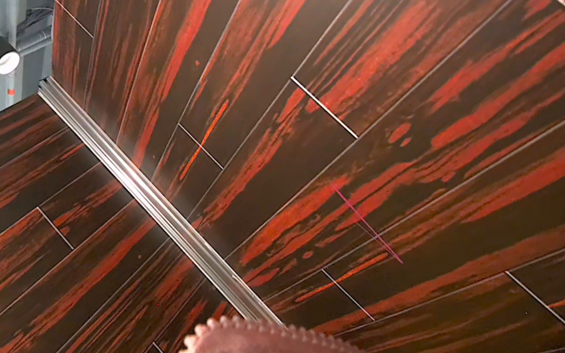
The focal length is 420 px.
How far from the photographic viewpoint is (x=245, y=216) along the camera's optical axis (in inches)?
30.50

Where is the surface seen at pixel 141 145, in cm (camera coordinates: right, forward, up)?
(-29.0, 82.1, 6.1)

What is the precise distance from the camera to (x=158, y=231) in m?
0.884

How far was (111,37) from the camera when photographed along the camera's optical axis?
2.256 feet

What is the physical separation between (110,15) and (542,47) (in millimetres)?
578

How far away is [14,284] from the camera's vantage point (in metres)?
0.665

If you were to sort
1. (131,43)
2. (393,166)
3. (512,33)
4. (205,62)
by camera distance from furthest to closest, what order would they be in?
(131,43) → (205,62) → (393,166) → (512,33)

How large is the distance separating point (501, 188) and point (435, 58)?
6.12 inches

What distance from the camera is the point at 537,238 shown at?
550 mm

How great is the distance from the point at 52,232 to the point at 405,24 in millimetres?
678

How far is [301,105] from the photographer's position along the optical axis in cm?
58.9

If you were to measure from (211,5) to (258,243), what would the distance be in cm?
41.3

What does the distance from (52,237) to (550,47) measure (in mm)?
770

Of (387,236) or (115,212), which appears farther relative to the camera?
(115,212)

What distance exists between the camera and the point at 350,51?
51.9 centimetres

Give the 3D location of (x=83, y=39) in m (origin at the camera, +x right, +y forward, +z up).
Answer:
(-0.377, 0.729, 0.247)

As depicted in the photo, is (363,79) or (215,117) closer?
(363,79)

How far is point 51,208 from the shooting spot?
764mm

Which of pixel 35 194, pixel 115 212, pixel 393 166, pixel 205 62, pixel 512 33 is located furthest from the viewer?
pixel 115 212

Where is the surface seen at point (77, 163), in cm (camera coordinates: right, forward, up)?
(-44.7, 84.4, 2.5)

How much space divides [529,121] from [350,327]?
1.470 feet

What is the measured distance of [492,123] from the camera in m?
0.500

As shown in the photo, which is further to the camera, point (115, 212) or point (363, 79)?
point (115, 212)
